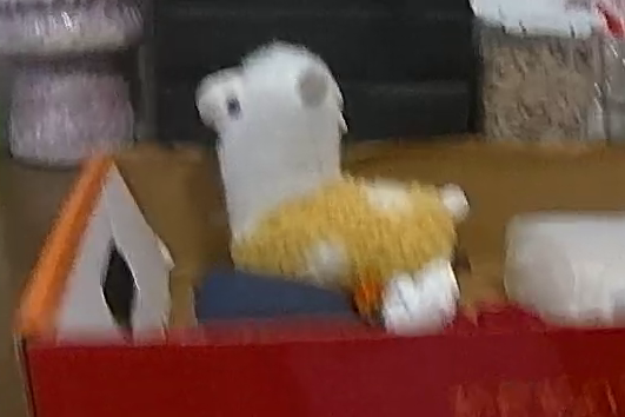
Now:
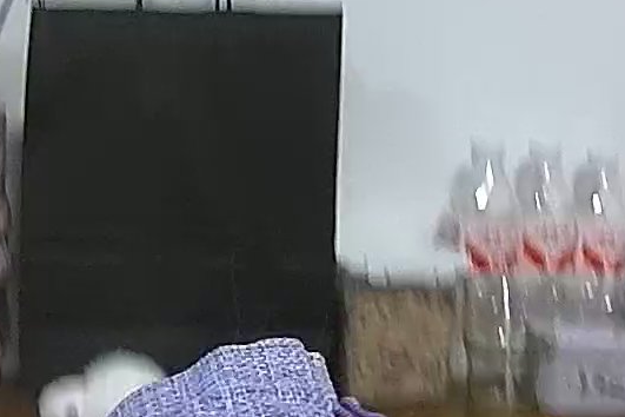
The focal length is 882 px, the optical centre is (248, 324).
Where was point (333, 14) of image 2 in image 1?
out of view
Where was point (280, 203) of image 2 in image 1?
out of view
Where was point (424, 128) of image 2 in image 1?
out of view
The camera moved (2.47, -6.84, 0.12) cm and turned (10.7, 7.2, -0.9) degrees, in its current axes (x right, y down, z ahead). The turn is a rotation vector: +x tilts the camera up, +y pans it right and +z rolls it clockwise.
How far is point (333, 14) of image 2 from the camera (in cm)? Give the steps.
Match in image 1: out of view, so can't triangulate
Estimated depth ≈ 66.2 cm
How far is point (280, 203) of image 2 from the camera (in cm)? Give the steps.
Match in image 1: out of view, so can't triangulate
Estimated depth ≈ 69.8 cm
